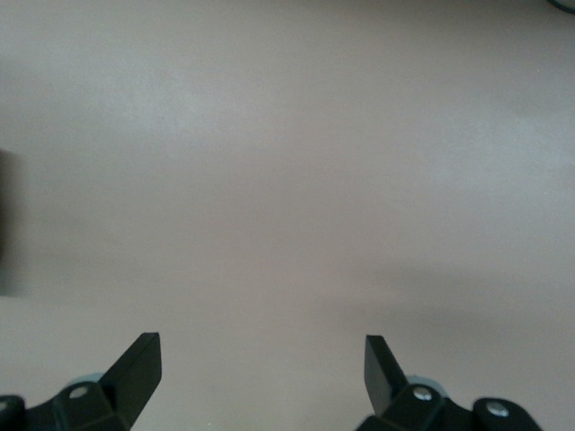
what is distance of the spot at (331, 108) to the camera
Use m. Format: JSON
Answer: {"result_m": 0.556}
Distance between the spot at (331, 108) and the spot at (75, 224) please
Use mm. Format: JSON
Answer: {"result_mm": 476}
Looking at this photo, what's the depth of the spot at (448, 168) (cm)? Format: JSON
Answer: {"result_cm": 56.3}
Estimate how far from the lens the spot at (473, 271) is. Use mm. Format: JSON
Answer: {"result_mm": 584}
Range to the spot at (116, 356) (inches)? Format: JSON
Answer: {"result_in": 24.6}
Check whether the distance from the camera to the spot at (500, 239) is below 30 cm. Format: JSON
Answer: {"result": false}
